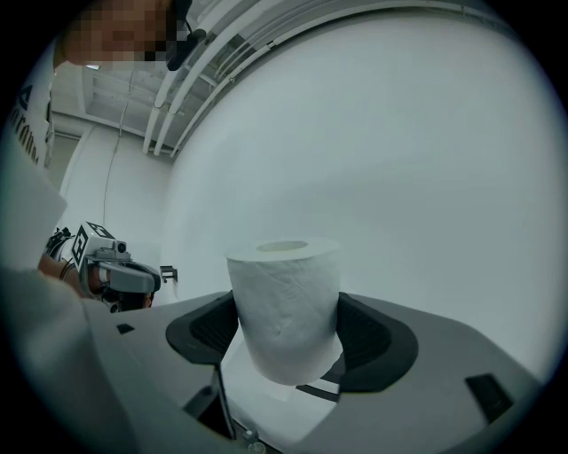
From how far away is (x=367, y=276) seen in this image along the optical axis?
0.668ft

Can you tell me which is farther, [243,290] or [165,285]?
[165,285]

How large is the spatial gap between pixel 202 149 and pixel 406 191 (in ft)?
3.62

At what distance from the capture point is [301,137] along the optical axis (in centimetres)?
32.2

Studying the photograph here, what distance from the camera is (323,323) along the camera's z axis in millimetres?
73

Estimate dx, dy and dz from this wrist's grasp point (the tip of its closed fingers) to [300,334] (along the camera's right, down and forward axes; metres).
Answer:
(0.016, 0.014, -0.037)

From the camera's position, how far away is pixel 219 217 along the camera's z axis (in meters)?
0.48

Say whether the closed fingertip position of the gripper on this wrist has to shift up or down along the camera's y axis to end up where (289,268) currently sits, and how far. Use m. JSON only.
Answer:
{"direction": "up", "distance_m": 0.032}

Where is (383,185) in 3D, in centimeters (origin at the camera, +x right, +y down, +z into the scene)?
(18.0, -7.4, 20.6)

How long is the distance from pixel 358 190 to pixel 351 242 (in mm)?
101

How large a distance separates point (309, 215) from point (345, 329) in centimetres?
23.2

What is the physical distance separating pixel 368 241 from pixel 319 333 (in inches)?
7.53

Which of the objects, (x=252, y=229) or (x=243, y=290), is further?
(x=252, y=229)

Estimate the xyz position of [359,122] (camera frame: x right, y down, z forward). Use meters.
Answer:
(0.171, -0.238, 0.237)

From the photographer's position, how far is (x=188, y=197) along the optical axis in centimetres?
76.7

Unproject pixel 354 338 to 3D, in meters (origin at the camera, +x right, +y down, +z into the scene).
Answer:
(0.040, 0.065, 0.059)

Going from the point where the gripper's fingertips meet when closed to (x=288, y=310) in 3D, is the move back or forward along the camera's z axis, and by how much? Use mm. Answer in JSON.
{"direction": "back", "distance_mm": 40}

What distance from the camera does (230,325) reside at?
74mm

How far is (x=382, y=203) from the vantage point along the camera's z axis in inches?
8.07

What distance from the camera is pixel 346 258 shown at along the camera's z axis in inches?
9.00

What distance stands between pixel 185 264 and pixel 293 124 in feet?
2.83

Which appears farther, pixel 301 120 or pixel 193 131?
pixel 193 131

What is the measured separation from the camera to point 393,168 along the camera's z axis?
0.20 metres

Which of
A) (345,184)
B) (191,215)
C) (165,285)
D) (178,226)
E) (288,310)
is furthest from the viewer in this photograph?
(165,285)

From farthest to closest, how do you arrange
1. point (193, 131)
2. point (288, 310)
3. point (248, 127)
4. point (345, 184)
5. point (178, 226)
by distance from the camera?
1. point (193, 131)
2. point (178, 226)
3. point (248, 127)
4. point (345, 184)
5. point (288, 310)

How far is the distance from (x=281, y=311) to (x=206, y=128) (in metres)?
1.35

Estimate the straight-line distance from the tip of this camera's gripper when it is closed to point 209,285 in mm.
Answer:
509
